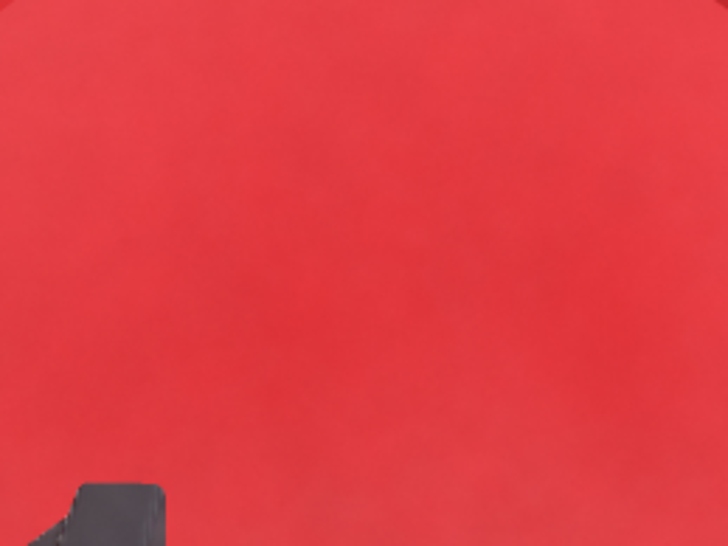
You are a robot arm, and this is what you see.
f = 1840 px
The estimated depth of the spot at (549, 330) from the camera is 15.2 centimeters.
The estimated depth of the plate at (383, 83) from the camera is 14.5 centimeters.
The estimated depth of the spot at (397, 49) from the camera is 14.4 centimeters.
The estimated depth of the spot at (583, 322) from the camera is 15.2 centimeters.
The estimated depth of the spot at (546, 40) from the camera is 14.3 centimeters.
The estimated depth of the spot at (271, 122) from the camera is 14.7 centimeters.
